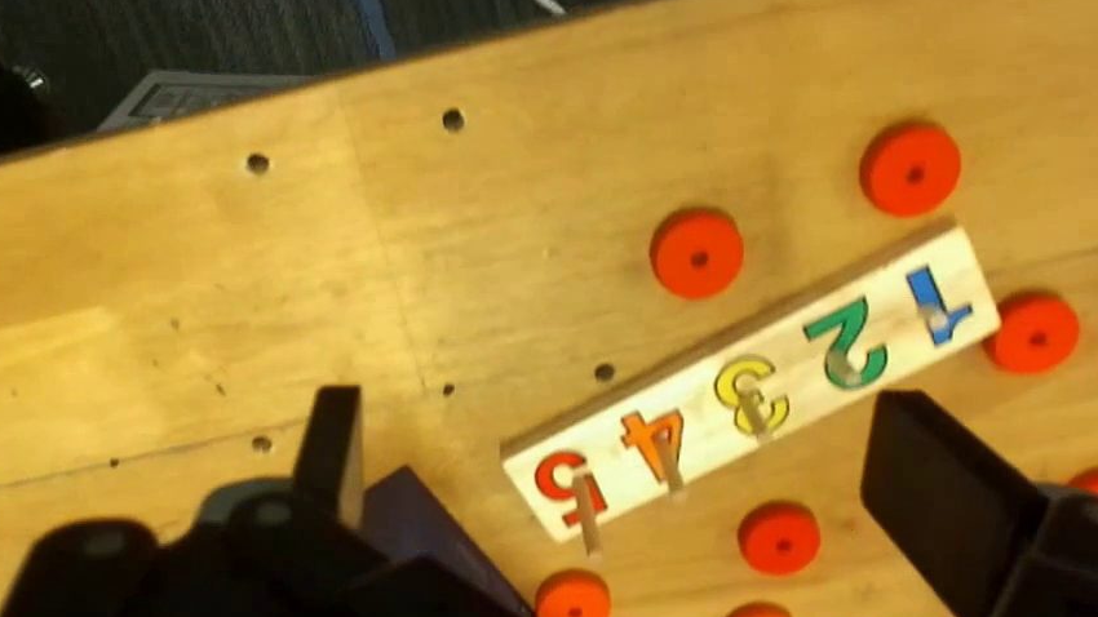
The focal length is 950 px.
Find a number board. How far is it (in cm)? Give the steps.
Pixel: (882, 319)
Endpoints: (525, 497), (981, 271)
Apparent size = sqrt((981 - 525)**2 + (497 - 271)**2) = 509 px
Real size ~ 21.6 cm
Depth = focal length * real size / apparent size = 950 * 21.6 / 509 = 40.3 cm
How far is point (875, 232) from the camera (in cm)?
39.5
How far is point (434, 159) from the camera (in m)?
0.381
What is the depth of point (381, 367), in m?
0.420
